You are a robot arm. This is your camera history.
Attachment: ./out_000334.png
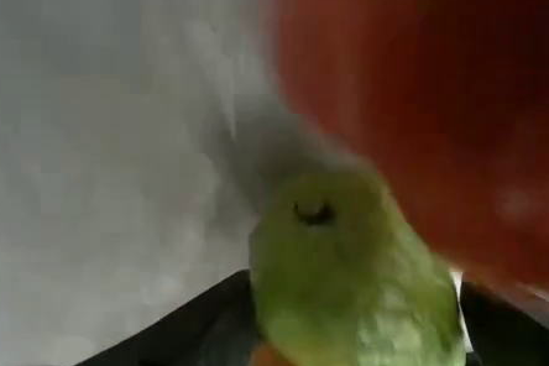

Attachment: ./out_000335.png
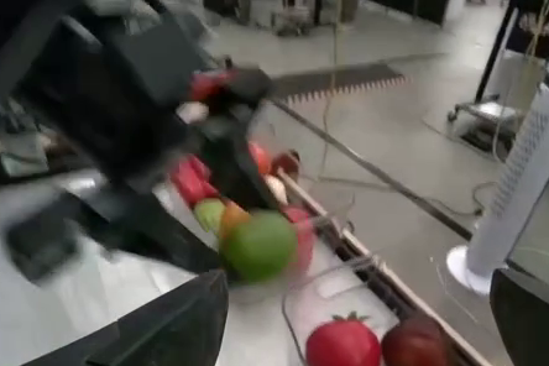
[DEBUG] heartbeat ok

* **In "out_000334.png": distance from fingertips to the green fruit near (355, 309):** 22 millimeters
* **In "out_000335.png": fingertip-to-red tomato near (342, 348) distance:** 268 millimeters
